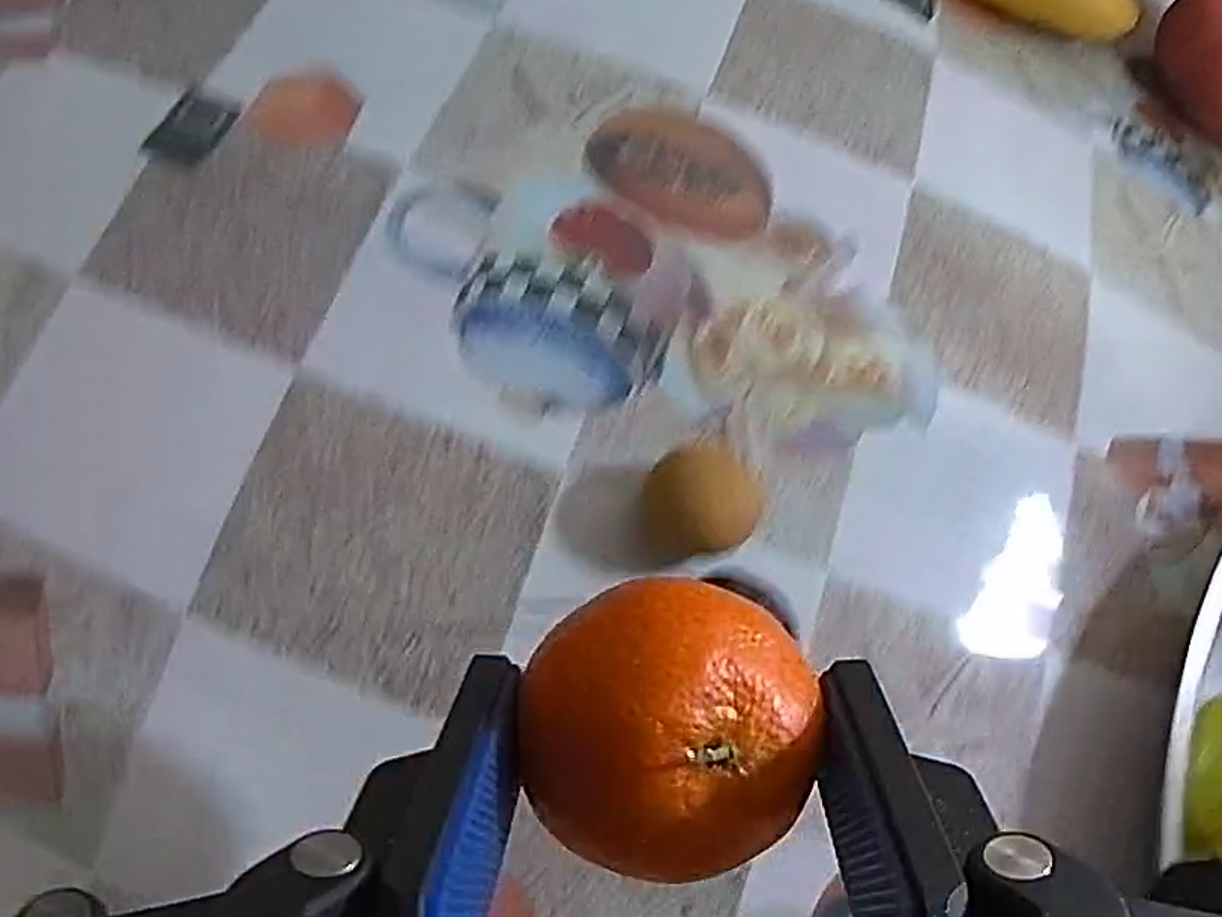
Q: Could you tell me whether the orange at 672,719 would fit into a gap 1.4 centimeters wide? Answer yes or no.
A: No
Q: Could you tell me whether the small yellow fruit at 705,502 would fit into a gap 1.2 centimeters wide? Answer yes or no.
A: No
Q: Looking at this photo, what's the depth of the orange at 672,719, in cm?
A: Its depth is about 9.7 centimeters.
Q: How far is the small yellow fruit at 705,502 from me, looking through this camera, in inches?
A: I'd say 7.5 inches.
